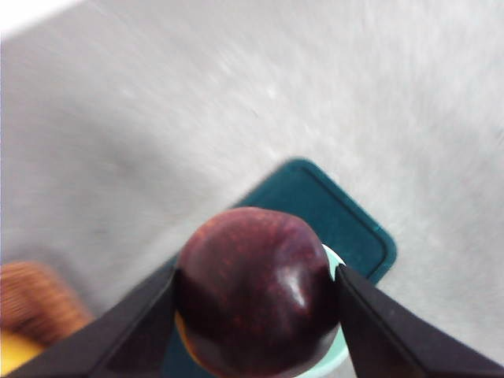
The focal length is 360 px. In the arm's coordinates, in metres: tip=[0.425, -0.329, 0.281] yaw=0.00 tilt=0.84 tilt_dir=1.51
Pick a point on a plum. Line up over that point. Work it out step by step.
Plum: pixel (255, 292)
Spot straight below the gripper: (260, 275)
Gap right in the picture ≈ -0.002 m
Gap up in the picture ≈ -0.009 m
Picture right, in the arm's axes = (cos(yaw), sin(yaw)) = (cos(0.00), sin(0.00)) = (1.000, 0.000)
Picture up, in the arm's axes = (-sin(yaw), cos(yaw)) = (0.000, 1.000)
Move = gap right * picture right + gap up * picture up = -0.002 * (1.000, 0.000) + (-0.009) * (0.000, 1.000) = (-0.002, -0.009) m
New position = tip + move = (0.425, -0.329) + (-0.002, -0.009) = (0.423, -0.338) m
Length of the move = sqrt((-0.002)^2 + (-0.009)^2) = 0.009 m
Lined up already (within 0.02 m)? 0.009 < 0.02, so yes
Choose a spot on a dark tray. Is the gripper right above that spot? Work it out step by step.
Dark tray: pixel (315, 197)
Spot straight below the gripper: (260, 275)
Gap right in the picture ≈ 0.082 m
Gap up in the picture ≈ 0.153 m
Picture right, in the arm's axes = (cos(yaw), sin(yaw)) = (cos(0.00), sin(0.00)) = (1.000, 0.000)
Picture up, in the arm's axes = (-sin(yaw), cos(yaw)) = (0.000, 1.000)
Move = gap right * picture right + gap up * picture up = 0.082 * (1.000, 0.000) + 0.153 * (0.000, 1.000) = (0.082, 0.153) m
New position = tip + move = (0.425, -0.329) + (0.082, 0.153) = (0.507, -0.176) m
Length of the move = sqrt(0.082^2 + 0.153^2) = 0.174 m
Lined up (within 0.02 m)? 0.174 >= 0.02, so no
